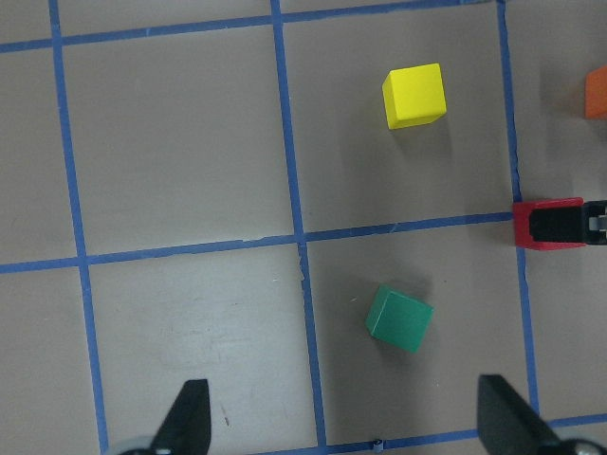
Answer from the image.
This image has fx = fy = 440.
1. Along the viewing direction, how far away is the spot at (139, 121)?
~47.5 cm
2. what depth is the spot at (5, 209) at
~47.5 cm
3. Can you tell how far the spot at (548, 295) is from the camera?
~48.7 cm
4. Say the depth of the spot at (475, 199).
~48.3 cm
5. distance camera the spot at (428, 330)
~48.6 cm
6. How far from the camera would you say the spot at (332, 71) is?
~47.7 cm
